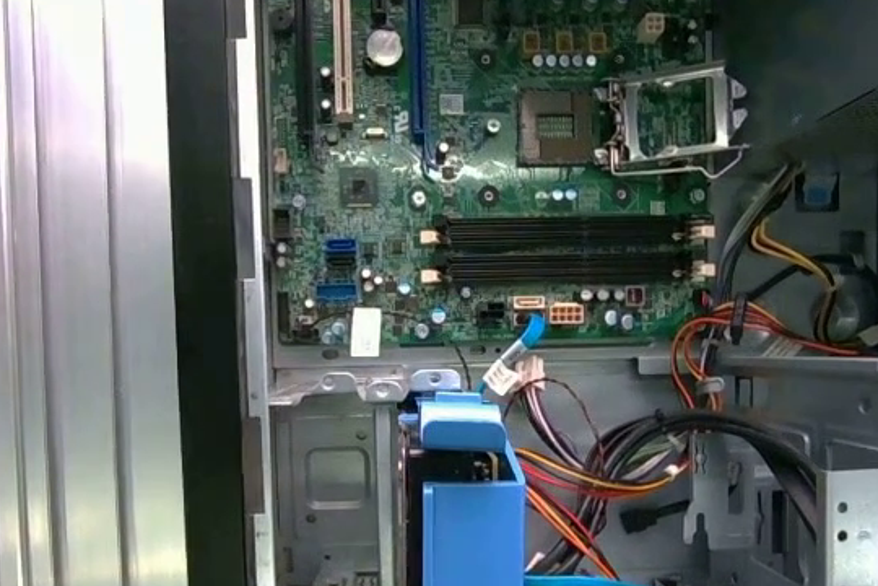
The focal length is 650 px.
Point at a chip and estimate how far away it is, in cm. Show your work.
Pixel: (558, 134)
Edge pixels: (556, 91), (556, 165)
Size in pixels = 165 - 91 = 74 px
Physical size ≈ 4.0 cm
Depth = focal length * physical size / size in pixels = 650 * 4.0 / 74 = 35.1 cm
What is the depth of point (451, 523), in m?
0.13
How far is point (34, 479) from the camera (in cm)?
37.0
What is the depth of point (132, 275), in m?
0.37
